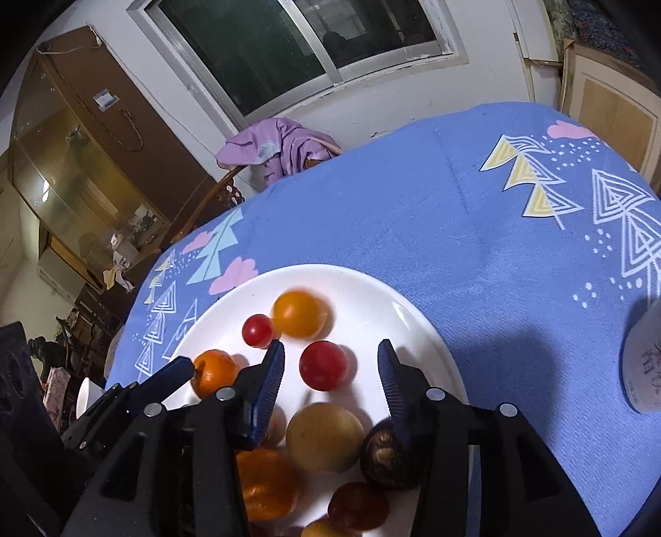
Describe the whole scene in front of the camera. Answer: A white plate holding round red, orange, tan and dark fruits or vegetables sits on a table with a blue cloth patterned with trees, and two black gripper fingers reach over it. Behind the table are a chair with a purple cloth draped on it, a window in a white wall, and a tilted brown cabinet with glass panels.
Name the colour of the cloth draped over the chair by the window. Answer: Light purple
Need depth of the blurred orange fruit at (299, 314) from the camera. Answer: 16.4 centimetres
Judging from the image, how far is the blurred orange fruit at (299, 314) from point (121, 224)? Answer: 179.6 centimetres
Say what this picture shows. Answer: A black gripper is held over a white plate of assorted round produce on a table covered with a blue patterned cloth.
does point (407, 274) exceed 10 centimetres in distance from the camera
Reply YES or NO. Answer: YES
